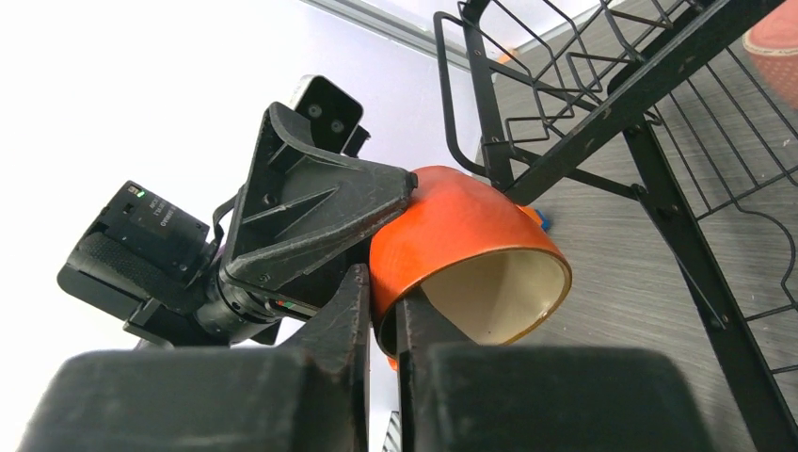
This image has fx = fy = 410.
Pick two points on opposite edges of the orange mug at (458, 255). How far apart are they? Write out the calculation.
Actual span: about 5.7 cm
Endpoints: (369, 265), (555, 245)
Span in the image = sqrt((555 - 369)^2 + (265 - 245)^2) = 187 px
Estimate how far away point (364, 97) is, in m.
0.759
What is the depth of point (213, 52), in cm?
66.3
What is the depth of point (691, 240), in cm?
31.9
